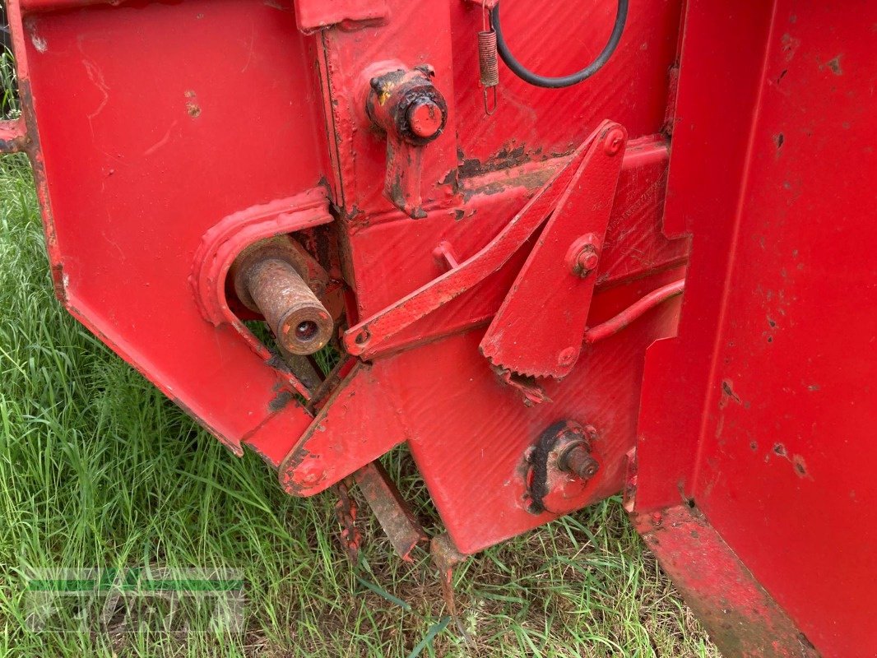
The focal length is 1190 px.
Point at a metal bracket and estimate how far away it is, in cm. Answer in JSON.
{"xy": [470, 266], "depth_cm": 123.8}
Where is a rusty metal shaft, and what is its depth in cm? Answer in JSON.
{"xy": [289, 306], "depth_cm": 115.0}
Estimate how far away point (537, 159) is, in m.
1.299
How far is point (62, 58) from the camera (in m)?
1.081
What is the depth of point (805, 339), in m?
1.177
